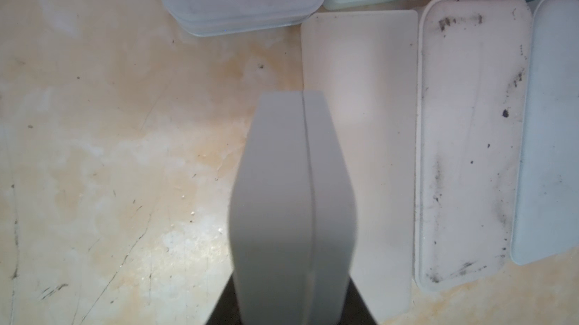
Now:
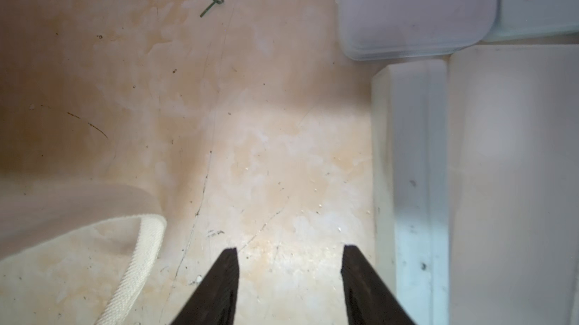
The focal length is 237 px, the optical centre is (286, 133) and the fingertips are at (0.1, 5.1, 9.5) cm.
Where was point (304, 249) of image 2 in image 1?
[184, 265]
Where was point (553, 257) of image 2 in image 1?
[398, 198]
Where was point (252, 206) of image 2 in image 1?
[102, 240]
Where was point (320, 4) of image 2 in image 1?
out of view
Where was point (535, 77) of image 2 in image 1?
[369, 42]
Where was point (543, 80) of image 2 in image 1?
[376, 45]
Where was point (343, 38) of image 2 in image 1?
[168, 9]
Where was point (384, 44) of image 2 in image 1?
[220, 15]
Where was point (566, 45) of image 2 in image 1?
[389, 11]
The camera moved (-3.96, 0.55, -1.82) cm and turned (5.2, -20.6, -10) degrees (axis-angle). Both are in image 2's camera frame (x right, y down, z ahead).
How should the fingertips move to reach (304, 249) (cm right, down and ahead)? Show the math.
Match in image 1: (184, 265)
Lens distortion: small
With the camera's turn undone = (184, 265) rotated by (-5.2, 20.6, 10) degrees = (250, 268)
Shift in x = 250 - 304 = -54 px
Pixels from centre = 250 - 286 = -36 px
Depth = (focal length × move right - pixels from centre × move ahead) / shift = (237 × (-3.96) - (-36) × (-1.82)) / (-54) = (-938.52 - 65.52) / (-54) = -1004.04 / (-54) = 18.6 cm
Right of the camera ≈ 1.4 cm
Down from the camera ≈ 8.4 cm
Offset = (right, down, depth) - fingertips = (1.4, 8.4, 18.6) - (0.1, 5.1, 9.5) = (1.3, 3.3, 9.1) cm
If I closed now, would that point be between the fingertips? no
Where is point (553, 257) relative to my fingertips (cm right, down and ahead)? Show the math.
Match in image 1: (398, 198)
Lens distortion: small
With the camera's turn undone = (398, 198) rotated by (-5.2, 20.6, 10) degrees = (516, 279)
Shift in x = 516 - 553 = -37 px
Pixels from centre = 516 - 286 = 230 px
Depth = (focal length × move right - pixels from centre × move ahead) / shift = (237 × (-3.96) - 230 × (-1.82)) / (-37) = (-938.52 - (-418.6)) / (-37) = -519.92 / (-37) = 14.1 cm
Right of the camera ≈ 15.9 cm
Down from the camera ≈ 6.9 cm
Offset = (right, down, depth) - fingertips = (15.9, 6.9, 14.1) - (0.1, 5.1, 9.5) = (15.8, 1.8, 4.6) cm
If I closed now, would that point be between the fingertips? no
